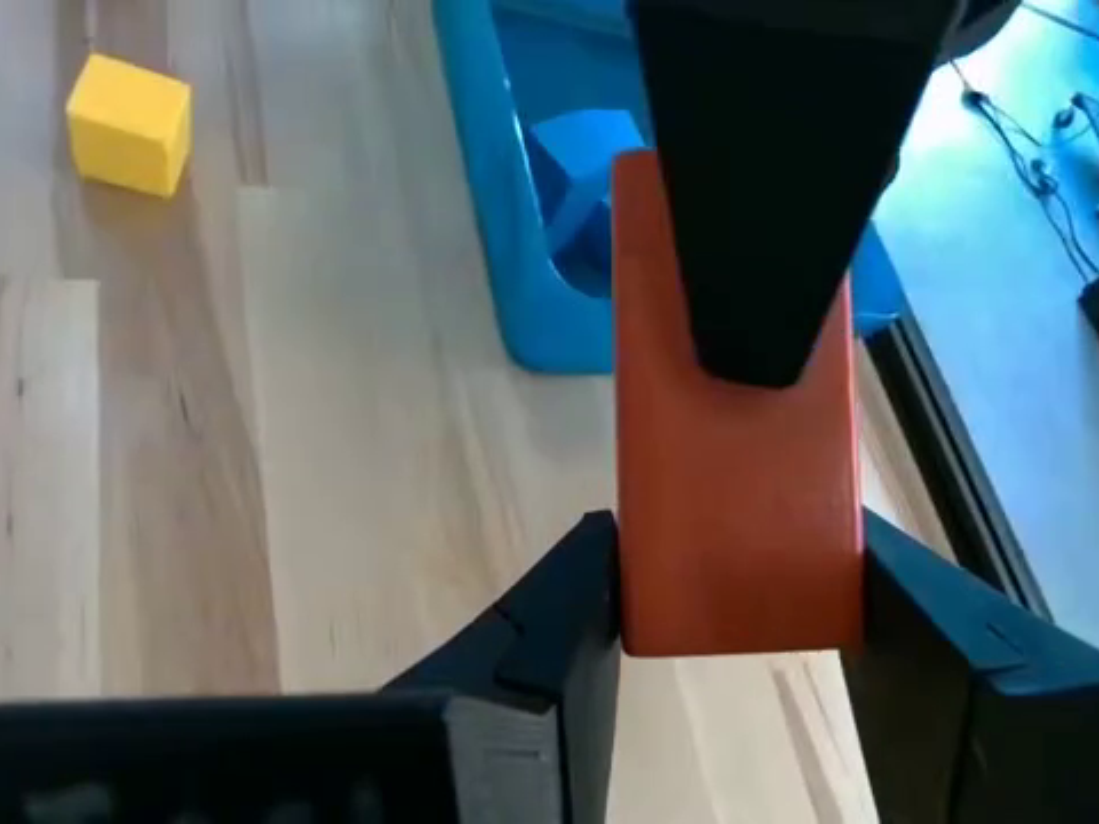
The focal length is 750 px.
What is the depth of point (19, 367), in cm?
22.4
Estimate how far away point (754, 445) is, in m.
0.088
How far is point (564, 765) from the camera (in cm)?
6.7
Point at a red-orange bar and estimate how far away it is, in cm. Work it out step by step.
Pixel: (738, 454)
Edge pixels: (618, 404), (853, 397)
Span in pixels = sqrt((853 - 618)^2 + (404 - 397)^2) = 235 px
True span ≈ 2.8 cm
Depth = focal length * true span / span in pixels = 750 * 2.8 / 235 = 8.9 cm
